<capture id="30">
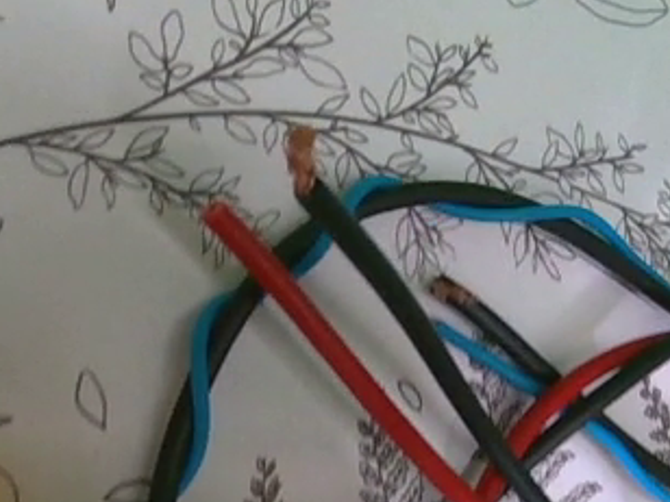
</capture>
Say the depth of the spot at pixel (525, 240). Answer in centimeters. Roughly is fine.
around 12 cm
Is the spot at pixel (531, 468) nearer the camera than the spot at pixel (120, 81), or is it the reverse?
the spot at pixel (120, 81)
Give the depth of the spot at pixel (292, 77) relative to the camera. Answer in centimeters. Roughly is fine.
around 11 cm
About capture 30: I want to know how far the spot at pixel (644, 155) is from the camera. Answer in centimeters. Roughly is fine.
around 14 cm
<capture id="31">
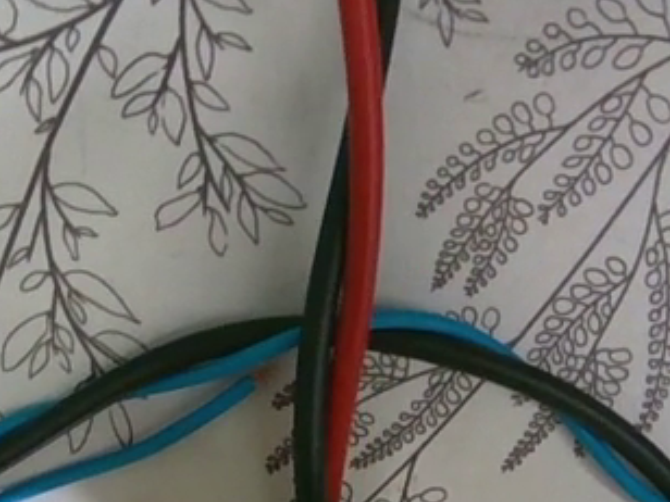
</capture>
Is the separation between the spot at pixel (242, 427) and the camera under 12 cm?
yes
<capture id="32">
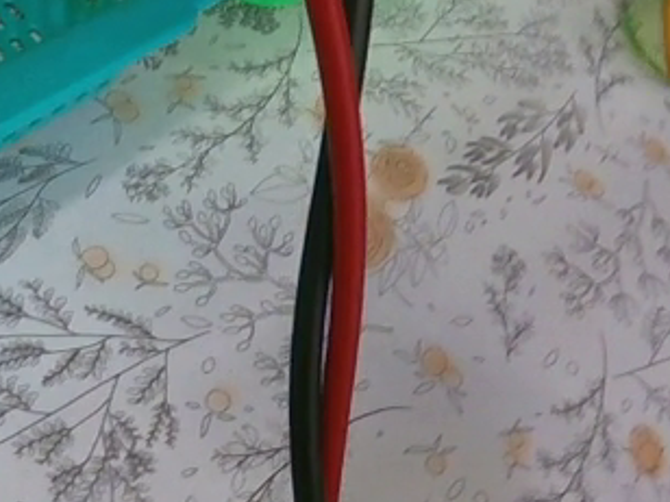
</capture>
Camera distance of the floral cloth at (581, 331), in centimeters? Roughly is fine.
around 39 cm
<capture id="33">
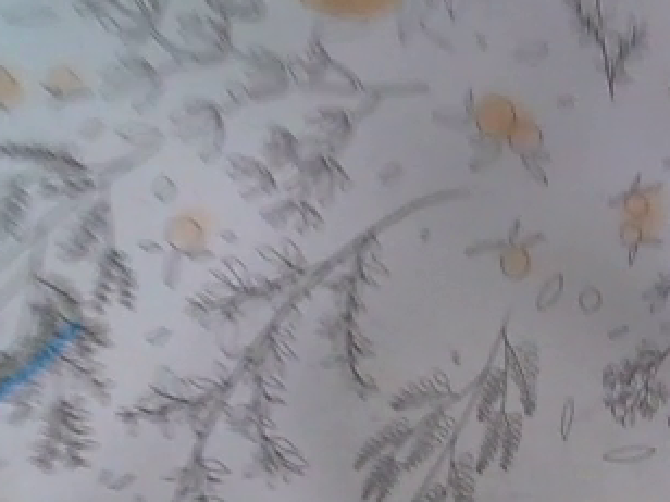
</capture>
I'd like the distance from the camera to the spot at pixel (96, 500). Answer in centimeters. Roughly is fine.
around 20 cm
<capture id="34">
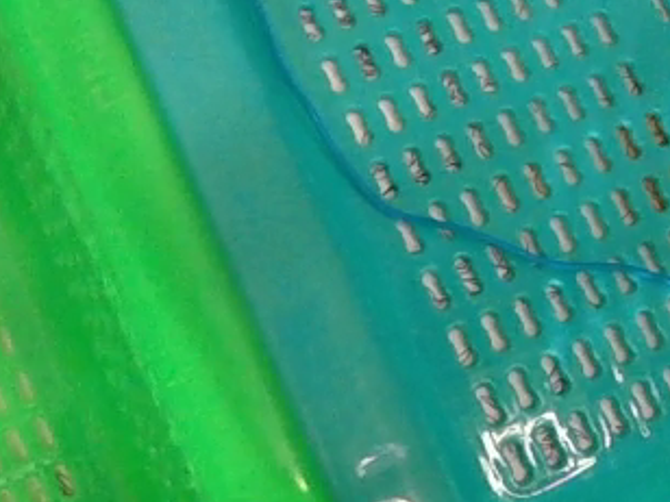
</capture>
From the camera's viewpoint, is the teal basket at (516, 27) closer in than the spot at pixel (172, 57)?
no
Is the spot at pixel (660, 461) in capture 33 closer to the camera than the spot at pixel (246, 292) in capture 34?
no
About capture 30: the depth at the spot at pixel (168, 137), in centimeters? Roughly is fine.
around 10 cm
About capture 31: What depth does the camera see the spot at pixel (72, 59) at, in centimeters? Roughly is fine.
around 9 cm
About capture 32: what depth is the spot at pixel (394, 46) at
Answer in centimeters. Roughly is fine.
around 41 cm
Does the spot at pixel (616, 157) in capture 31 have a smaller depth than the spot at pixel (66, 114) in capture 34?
yes
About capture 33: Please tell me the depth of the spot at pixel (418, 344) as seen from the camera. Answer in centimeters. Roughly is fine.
around 22 cm
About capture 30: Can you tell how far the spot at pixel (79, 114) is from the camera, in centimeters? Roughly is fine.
around 9 cm
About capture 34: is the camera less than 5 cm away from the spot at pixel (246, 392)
no
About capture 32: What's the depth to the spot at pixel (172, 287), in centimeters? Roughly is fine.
around 32 cm
